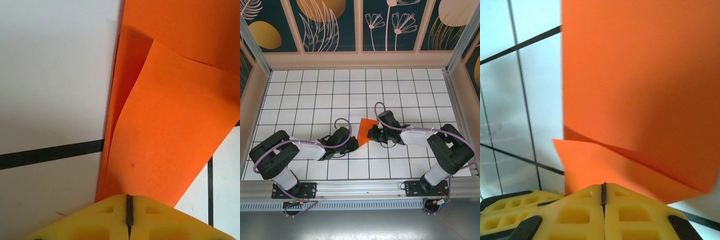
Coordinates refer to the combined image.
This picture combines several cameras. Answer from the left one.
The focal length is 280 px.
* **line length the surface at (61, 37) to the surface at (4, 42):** 16 mm
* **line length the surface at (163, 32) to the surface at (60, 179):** 65 mm
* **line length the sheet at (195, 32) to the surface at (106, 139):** 62 mm
